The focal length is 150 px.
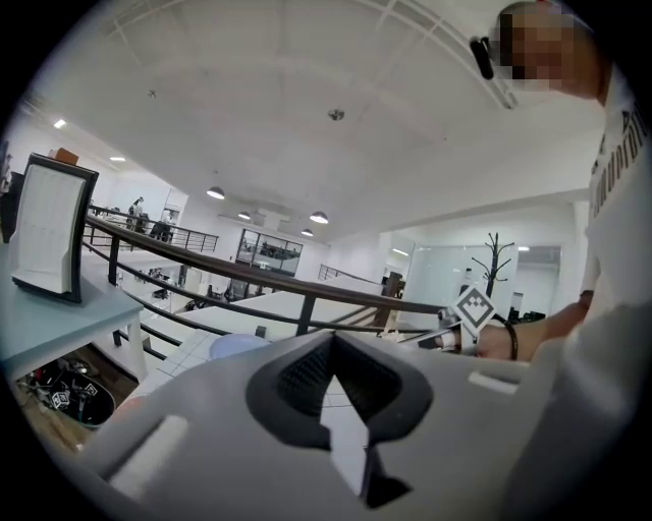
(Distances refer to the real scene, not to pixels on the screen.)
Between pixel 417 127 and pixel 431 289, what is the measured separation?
3.705 metres

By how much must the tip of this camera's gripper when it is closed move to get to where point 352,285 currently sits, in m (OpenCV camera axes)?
(0.409, 0.428, 2.503)

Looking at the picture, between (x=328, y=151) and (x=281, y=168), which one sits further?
(x=281, y=168)

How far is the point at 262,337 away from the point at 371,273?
277.1 centimetres

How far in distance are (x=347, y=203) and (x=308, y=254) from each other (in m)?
3.354

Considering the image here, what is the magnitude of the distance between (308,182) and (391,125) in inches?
109.69

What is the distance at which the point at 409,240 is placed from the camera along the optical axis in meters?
4.161

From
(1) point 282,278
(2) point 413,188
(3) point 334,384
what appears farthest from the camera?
(2) point 413,188

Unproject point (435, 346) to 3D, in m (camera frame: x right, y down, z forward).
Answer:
(0.175, 0.147, 0.201)

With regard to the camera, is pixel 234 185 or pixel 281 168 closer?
pixel 281 168

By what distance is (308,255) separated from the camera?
286.90 inches

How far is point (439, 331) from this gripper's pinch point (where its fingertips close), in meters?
0.215

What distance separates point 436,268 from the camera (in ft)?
11.946

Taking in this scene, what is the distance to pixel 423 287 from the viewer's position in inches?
152.18

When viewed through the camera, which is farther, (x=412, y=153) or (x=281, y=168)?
(x=281, y=168)

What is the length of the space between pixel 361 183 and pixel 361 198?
0.590 m

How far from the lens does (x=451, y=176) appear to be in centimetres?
165.6

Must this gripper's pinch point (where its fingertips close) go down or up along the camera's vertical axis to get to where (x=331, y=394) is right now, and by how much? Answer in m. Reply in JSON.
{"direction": "down", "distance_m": 0.402}

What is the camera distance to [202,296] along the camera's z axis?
68.3cm

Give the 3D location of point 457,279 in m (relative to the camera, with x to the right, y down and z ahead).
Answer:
(3.081, 0.516, 3.007)

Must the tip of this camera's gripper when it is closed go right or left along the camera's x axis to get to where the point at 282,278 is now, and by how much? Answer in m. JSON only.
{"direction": "left", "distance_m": 0.250}

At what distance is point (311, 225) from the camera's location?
674.8 centimetres

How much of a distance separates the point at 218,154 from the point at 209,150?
0.290 m

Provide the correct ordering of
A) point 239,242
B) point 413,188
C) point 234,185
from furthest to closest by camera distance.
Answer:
point 239,242 > point 234,185 > point 413,188

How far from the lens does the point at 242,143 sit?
9.626 feet

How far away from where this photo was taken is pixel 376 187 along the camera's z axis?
144.01 inches

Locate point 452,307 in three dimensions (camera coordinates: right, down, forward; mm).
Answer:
(203, 82, 204)
